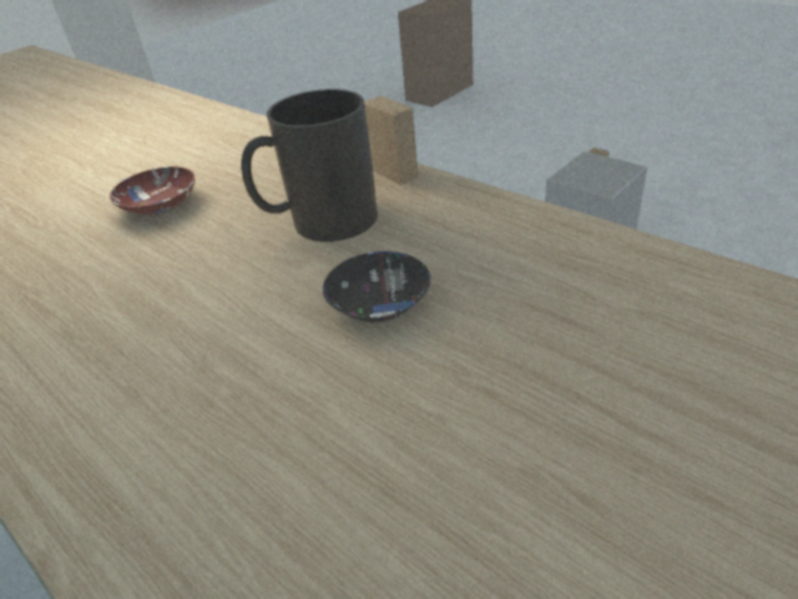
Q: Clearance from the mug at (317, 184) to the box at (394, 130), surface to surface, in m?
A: 0.04
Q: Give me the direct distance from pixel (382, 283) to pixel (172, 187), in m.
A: 0.32
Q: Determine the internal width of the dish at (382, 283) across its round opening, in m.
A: 0.09
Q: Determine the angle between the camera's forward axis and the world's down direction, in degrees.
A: 51
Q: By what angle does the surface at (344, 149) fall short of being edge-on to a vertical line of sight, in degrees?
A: 0
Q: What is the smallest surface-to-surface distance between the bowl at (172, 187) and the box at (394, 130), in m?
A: 0.19
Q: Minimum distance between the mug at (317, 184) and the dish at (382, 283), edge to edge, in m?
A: 0.05
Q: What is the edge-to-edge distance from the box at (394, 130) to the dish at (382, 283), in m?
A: 0.15
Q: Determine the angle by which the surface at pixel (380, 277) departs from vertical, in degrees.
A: 90
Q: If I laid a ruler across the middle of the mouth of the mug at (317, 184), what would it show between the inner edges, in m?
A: 0.08
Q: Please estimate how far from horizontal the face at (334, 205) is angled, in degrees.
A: 89
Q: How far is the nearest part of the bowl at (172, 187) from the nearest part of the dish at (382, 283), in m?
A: 0.23
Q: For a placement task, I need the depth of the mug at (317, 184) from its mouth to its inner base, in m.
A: 0.11
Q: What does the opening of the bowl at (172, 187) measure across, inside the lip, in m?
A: 0.09
